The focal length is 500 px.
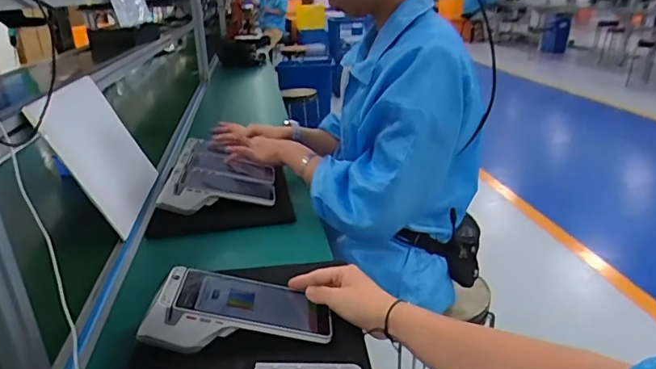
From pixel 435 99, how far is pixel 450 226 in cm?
25.8

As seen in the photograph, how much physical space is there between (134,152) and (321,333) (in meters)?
0.670

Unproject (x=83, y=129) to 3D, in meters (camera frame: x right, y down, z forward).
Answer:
(-0.408, -0.091, 0.825)

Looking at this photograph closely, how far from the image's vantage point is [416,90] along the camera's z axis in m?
0.768

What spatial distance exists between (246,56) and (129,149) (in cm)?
167.5

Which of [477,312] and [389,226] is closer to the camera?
[389,226]

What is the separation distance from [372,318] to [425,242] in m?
0.448

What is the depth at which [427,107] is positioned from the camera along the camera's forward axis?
2.518 feet

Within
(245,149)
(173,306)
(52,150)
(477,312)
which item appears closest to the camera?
(173,306)

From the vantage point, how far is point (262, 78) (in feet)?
7.799

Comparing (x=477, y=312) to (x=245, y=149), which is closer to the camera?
(x=245, y=149)

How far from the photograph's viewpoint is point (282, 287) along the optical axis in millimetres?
578

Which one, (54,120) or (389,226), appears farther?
(389,226)

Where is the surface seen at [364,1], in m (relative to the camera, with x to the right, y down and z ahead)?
(0.067, -0.334, 0.930)

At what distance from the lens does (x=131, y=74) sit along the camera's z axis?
7.489ft

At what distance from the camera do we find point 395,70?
0.773 m

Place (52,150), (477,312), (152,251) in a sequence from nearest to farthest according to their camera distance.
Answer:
(52,150), (152,251), (477,312)

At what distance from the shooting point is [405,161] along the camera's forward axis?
770 mm

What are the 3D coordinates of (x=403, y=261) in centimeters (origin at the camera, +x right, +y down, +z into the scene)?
(13.9, 14.1, 91.6)

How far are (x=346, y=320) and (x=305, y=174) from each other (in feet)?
1.389

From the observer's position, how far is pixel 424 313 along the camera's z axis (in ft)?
1.598

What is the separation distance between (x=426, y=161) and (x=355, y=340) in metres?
0.365

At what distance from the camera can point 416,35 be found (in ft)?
2.524
